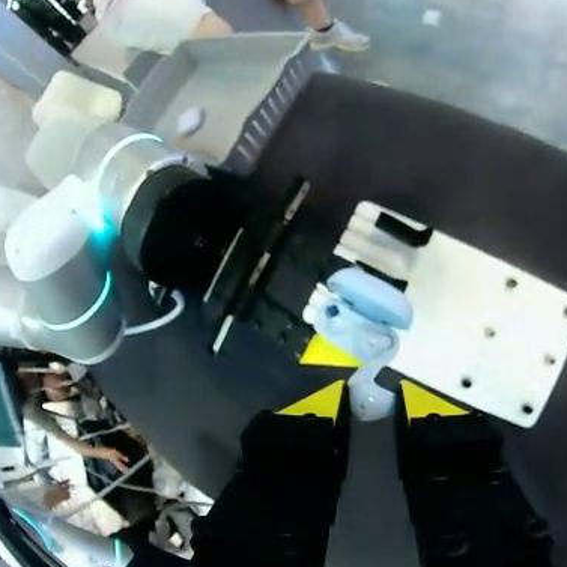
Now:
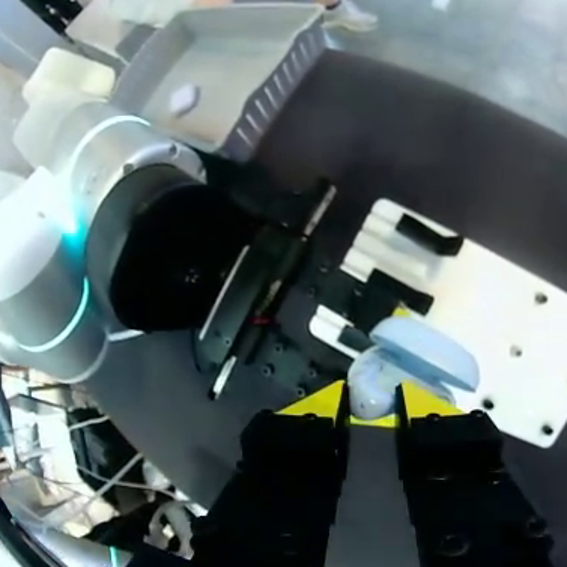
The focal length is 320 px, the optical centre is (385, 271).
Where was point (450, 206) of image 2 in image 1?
[424, 205]
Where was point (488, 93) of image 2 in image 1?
[479, 105]
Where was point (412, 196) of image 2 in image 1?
[392, 198]
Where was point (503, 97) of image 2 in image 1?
[492, 107]
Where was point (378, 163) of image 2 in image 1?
[360, 171]
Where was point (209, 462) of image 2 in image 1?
[214, 448]
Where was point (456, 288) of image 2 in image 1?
[429, 275]
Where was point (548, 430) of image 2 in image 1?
[528, 410]
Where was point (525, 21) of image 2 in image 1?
[514, 31]
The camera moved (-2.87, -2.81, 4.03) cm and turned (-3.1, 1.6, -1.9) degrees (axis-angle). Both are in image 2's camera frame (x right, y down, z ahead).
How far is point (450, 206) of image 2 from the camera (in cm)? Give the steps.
Match in image 1: (424, 205)
Lens distortion: small
With the camera's turn undone = (424, 205) rotated by (3.1, -1.6, 1.9) degrees = (418, 188)
Shift in x = 418 - 450 = -32 px
Pixels from centre = 418 - 385 = 33 px
Depth = (focal length * move right - pixels from centre * move ahead) / shift = (320 * (-2.87) - 33 * 4.03) / (-32) = (-918.4 - 132.99) / (-32) = -1051.39 / (-32) = 32.9 cm
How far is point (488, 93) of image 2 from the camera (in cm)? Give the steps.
Match in image 1: (479, 105)
Lens distortion: too large to triangulate
Estimated depth ~ 111.4 cm
